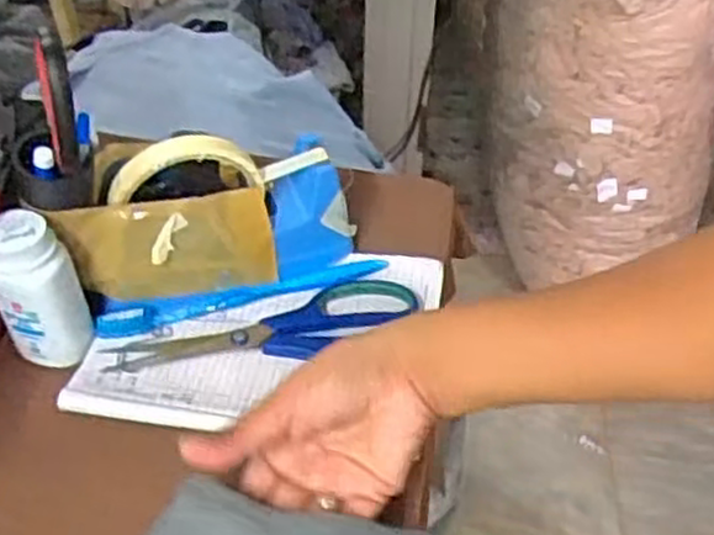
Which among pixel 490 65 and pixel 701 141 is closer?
pixel 701 141

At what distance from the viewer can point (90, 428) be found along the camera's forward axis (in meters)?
0.51

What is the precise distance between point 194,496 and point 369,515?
0.09m

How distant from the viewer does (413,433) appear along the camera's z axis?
438 mm

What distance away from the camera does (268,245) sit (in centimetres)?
56.5

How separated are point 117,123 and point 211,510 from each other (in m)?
0.49

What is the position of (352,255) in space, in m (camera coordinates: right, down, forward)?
(-0.003, -0.008, 0.594)

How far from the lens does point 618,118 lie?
4.371ft

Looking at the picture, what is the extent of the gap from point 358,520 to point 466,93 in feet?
5.50

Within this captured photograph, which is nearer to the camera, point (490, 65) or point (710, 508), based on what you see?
point (710, 508)

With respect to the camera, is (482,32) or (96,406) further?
(482,32)

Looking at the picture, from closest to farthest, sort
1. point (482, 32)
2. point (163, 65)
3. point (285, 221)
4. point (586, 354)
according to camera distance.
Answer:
point (586, 354) → point (285, 221) → point (163, 65) → point (482, 32)

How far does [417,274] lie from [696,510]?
102.0 centimetres

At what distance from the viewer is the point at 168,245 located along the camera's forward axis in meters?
0.53

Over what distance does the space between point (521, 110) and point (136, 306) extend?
1.00 metres

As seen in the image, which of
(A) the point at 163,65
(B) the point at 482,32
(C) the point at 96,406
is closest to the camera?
(C) the point at 96,406

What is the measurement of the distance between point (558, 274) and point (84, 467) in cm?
120.2

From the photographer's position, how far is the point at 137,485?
0.50m

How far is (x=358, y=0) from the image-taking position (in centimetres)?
208.7

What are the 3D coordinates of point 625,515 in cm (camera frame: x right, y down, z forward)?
(43.4, 40.2, 140.4)

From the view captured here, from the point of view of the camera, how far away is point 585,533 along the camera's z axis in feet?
4.50

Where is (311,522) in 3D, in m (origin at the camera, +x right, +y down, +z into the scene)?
(-0.022, 0.122, 0.426)

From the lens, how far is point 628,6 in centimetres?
121.1
